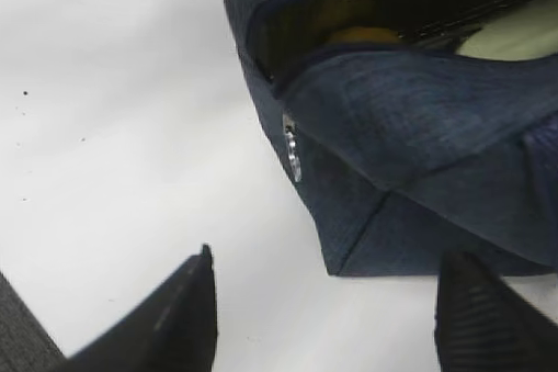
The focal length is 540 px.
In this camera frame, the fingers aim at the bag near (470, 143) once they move up.
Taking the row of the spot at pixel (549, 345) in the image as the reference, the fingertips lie above it.
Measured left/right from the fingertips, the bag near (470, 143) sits 3.8 centimeters right.
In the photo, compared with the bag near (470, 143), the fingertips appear lower.
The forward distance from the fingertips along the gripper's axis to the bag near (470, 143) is 3.0 centimeters.
